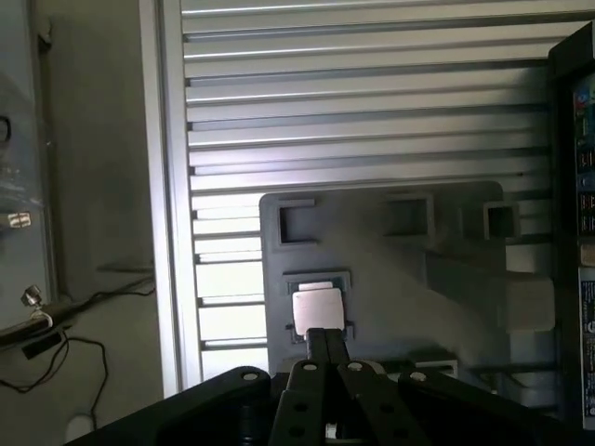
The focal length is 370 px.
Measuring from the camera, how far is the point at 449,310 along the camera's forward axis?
0.325m

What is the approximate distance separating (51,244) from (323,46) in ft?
3.592

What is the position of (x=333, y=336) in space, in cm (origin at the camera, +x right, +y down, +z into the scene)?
(1.4, 4.1, 13.7)

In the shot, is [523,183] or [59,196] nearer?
[523,183]

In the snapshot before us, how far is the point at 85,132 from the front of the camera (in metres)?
1.150

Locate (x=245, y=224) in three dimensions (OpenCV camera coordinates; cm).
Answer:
(-4.6, -0.3, 33.0)

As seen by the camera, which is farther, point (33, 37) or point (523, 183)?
point (33, 37)

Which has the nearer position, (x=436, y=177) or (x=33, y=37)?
(x=436, y=177)

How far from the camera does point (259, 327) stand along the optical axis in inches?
13.02

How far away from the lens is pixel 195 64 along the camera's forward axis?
328mm

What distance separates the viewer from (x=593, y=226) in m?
0.295

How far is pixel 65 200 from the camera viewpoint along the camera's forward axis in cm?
115.4

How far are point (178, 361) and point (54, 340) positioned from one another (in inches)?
43.01

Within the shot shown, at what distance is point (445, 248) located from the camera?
32.3 cm

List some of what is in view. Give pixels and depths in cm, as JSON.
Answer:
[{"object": "cpu", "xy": [316, 307], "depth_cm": 30.9}, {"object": "grey fixture plate", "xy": [401, 270], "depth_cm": 32.3}]

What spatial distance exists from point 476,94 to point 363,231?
0.161 meters

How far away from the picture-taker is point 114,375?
46.15 inches

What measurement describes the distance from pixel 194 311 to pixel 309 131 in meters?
0.193
